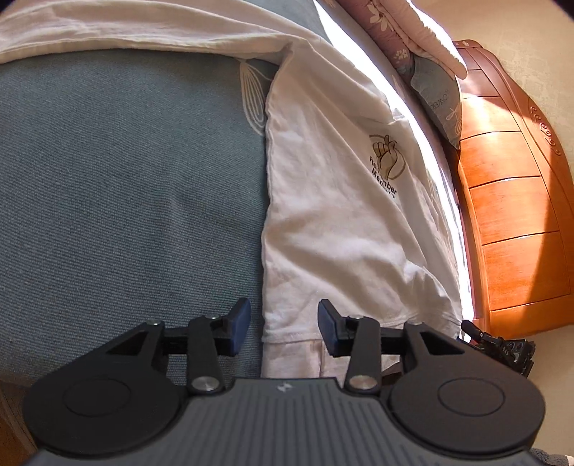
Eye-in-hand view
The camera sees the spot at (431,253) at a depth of 39.3 cm.
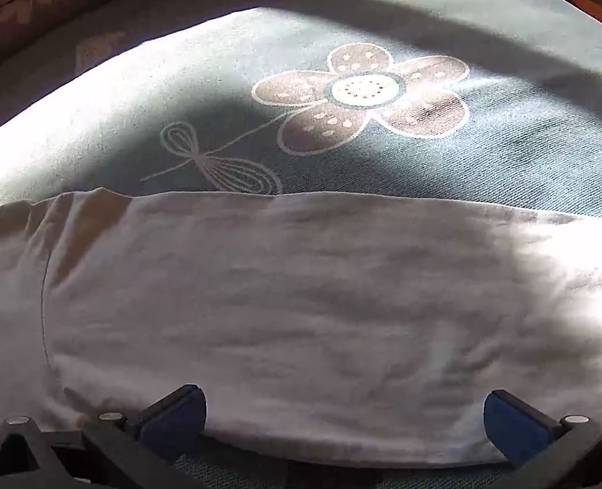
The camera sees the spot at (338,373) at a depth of 17.2 cm.
